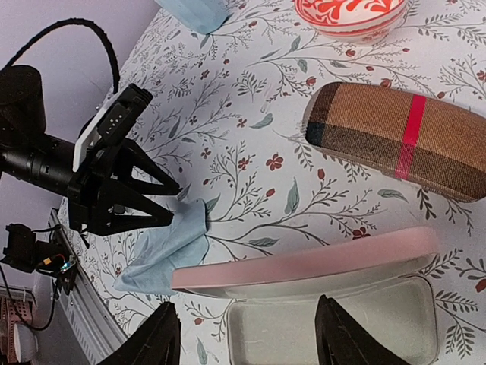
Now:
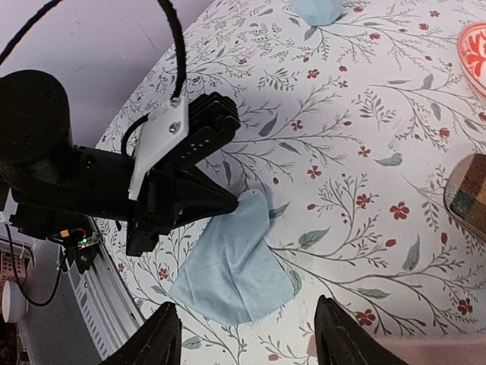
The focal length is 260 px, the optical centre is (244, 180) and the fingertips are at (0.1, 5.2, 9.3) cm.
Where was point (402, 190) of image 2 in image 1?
[275, 143]
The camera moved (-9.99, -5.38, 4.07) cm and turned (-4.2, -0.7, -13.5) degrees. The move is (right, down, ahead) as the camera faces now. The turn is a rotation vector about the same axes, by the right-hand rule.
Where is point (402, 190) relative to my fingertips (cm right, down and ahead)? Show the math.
Match in image 1: (275, 143)
Lens distortion: too large to triangulate
Depth ≈ 20.4 cm
Right of the camera ≈ 14.2 cm
Down from the camera ≈ 0.9 cm
From the fingertips = (right, down, depth) - fingertips = (14.2, 0.9, 20.4) - (0.1, 5.2, 9.3) = (14.1, -4.3, 11.1) cm
Between the fingers? no
